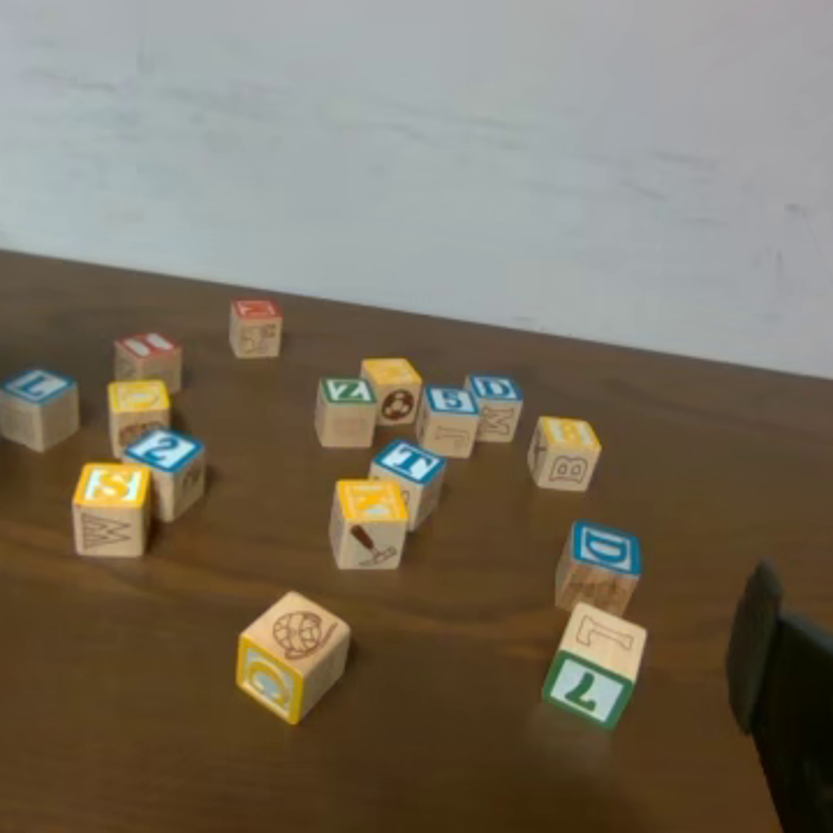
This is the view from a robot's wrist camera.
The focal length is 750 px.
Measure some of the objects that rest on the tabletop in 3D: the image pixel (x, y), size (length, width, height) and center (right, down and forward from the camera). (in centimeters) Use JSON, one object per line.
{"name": "yellow wooden alphabet block", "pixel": [295, 653], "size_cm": [3.3, 2.9, 3.2], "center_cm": [-4.5, 9.4, 27.6]}
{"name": "yellow wooden alphabet block", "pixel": [593, 674], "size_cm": [3.0, 2.2, 3.4], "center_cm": [7.0, 10.0, 30.3]}

